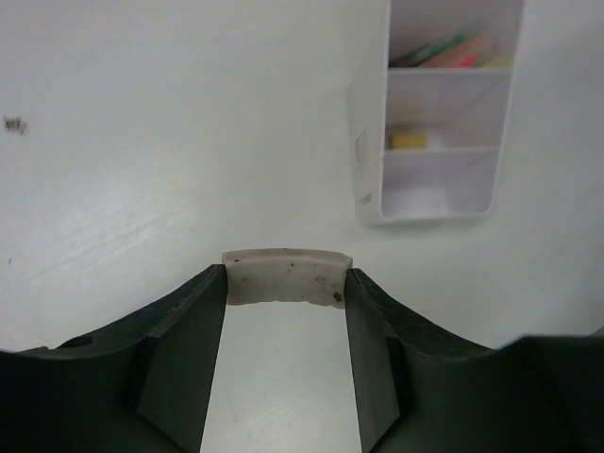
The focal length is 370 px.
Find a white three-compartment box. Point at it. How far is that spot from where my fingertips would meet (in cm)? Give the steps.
Where the fingertips would meet: pixel (284, 274), depth ≈ 14.9 cm
White three-compartment box: pixel (454, 108), depth ≈ 31.7 cm
Ahead = object depth − fingertip depth = 31.7 − 14.9 = 16.8 cm
Right of the fingertips ≈ 14.1 cm
Down from the fingertips ≈ -12.5 cm
Total distance = √(ahead² + right² + down²) = √(16.8² + 14.1² + (-12.5)²) = 25.2 cm
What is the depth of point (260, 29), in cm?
35.8
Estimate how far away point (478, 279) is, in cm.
36.0
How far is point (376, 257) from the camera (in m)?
0.352
